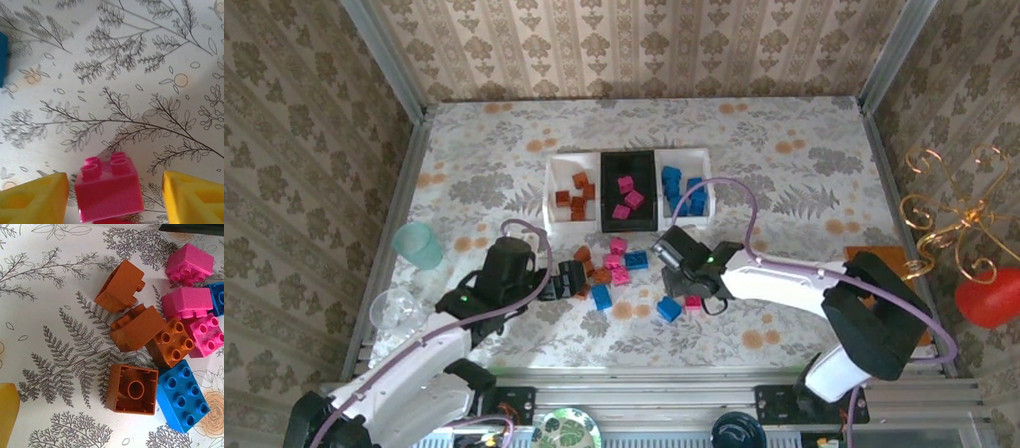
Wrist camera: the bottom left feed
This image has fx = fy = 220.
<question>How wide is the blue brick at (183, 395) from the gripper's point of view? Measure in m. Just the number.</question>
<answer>0.036</answer>
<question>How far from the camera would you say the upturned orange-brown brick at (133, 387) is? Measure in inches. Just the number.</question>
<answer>6.5</answer>
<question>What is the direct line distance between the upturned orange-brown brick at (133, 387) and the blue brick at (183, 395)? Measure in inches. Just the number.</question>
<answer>1.7</answer>
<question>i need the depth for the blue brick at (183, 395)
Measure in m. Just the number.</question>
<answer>0.176</answer>
